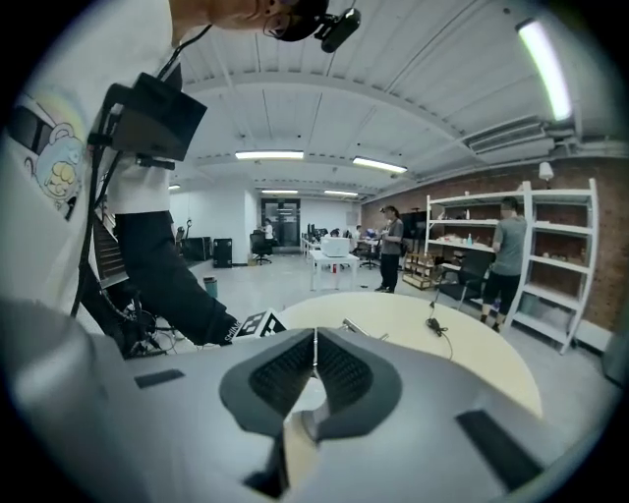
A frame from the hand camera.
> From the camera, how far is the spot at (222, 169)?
3.32 metres
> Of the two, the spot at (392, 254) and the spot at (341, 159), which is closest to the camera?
the spot at (392, 254)
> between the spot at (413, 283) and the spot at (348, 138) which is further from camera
the spot at (413, 283)
